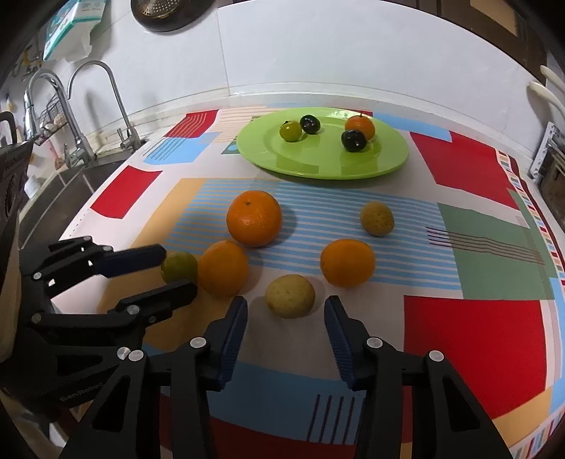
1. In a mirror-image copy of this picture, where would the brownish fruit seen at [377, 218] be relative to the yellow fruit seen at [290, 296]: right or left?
left
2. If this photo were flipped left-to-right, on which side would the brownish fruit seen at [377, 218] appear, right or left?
left
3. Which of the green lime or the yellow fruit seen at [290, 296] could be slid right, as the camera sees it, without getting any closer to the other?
the yellow fruit
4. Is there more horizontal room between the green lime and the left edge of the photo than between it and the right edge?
no
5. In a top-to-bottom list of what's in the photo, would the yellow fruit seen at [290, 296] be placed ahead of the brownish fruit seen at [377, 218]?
no
